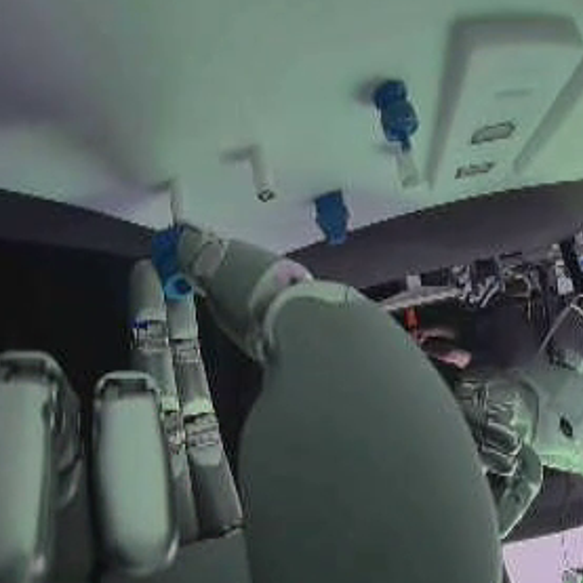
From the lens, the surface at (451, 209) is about 24.3 cm away.
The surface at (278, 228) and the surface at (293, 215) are 1.8 cm apart.
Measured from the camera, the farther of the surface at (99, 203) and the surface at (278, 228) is the surface at (278, 228).
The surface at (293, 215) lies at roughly 20.0 cm from the camera.
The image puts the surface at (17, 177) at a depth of 7.3 cm.
